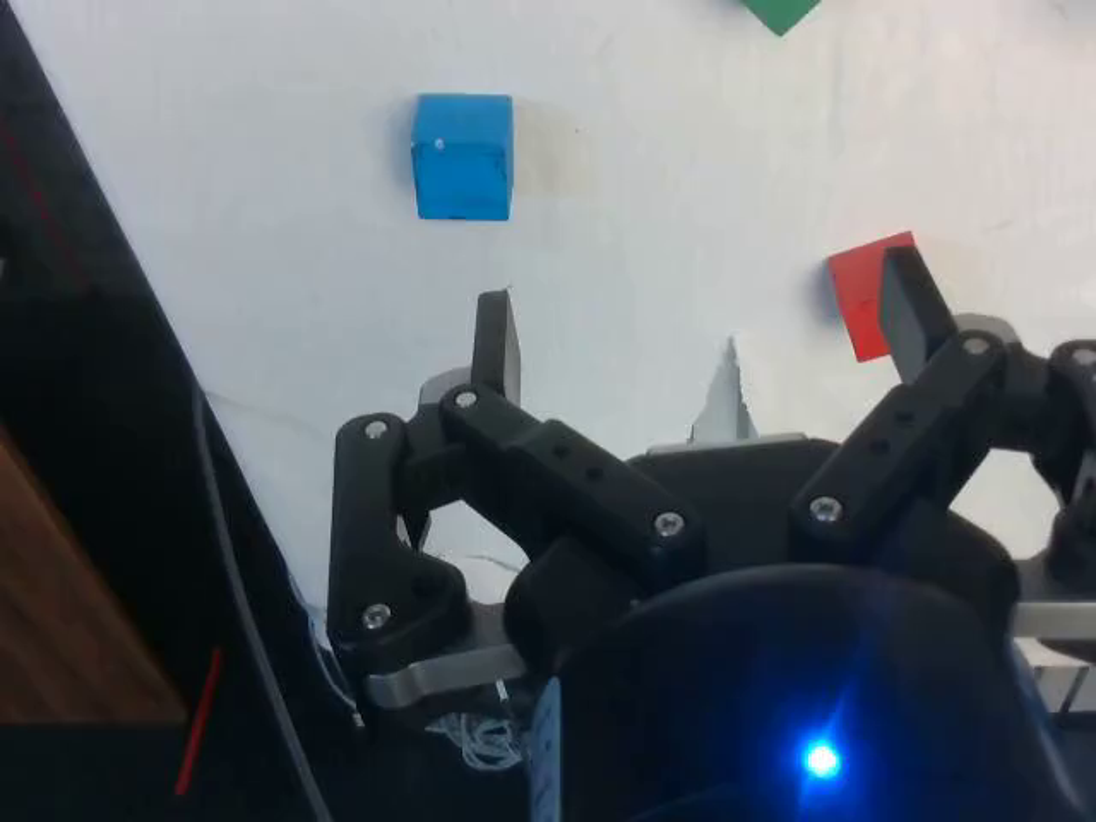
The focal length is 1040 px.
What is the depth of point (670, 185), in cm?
60.7
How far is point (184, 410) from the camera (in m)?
1.462
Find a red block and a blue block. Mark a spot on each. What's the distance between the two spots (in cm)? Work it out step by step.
Red block: at (860, 297), depth ≈ 62.1 cm
Blue block: at (464, 154), depth ≈ 54.2 cm
Gap in the image plane ≈ 23.7 cm
Depth gap = 62.1 − 54.2 = 7.9 cm
Straight-line distance = √(gap in the image plane² + depth gap²) = √(23.7² + 7.9²) = 25.0 cm
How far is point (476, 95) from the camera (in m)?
0.569
